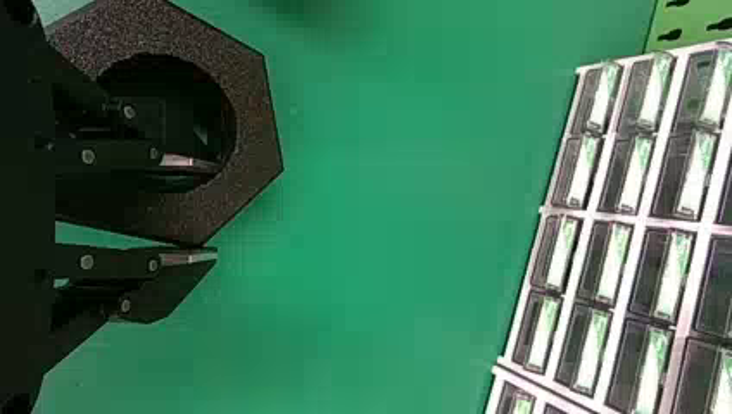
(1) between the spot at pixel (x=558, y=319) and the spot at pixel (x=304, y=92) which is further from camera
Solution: It would be the spot at pixel (x=558, y=319).
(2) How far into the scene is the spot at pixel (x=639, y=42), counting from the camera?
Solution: It's roughly 493 millimetres from the lens.
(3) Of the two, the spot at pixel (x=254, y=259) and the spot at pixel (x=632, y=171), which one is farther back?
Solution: I think the spot at pixel (x=632, y=171).
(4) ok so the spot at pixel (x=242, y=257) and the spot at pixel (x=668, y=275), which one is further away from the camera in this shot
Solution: the spot at pixel (x=668, y=275)
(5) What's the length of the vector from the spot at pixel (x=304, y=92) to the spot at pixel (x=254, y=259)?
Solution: Roughly 104 millimetres in a straight line.
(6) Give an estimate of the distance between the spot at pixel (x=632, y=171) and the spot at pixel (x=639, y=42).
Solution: Estimated: 280 millimetres.
